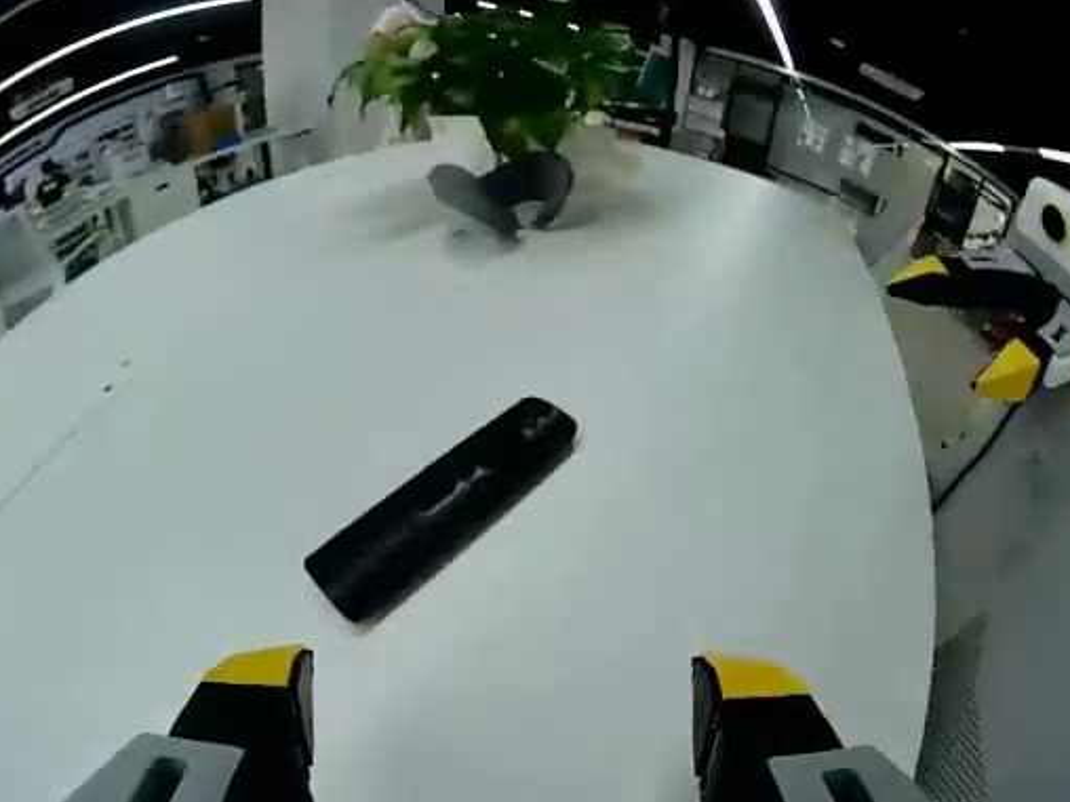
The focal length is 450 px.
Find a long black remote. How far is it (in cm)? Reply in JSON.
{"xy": [451, 502], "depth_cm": 19.5}
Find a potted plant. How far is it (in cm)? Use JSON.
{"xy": [531, 72], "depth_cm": 36.7}
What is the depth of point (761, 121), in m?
3.739
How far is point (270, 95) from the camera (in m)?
2.042
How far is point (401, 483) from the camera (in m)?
0.218
